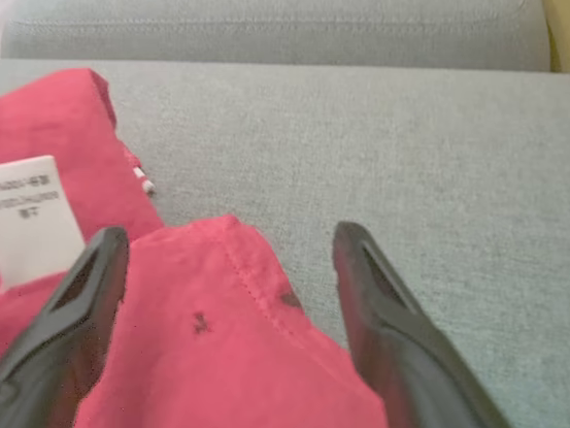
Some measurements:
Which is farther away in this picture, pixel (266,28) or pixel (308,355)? Pixel (266,28), by depth.
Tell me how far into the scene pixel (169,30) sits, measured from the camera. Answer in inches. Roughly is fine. Looks like 19 in.
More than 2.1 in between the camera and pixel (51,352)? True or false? true
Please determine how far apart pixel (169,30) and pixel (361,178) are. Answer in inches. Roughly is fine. Roughly 13 in.
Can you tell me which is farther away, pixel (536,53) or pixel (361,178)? Pixel (536,53), by depth.
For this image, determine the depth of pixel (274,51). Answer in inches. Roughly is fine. Estimated at 18 in.
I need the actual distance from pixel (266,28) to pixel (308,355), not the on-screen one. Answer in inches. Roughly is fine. approx 15 in
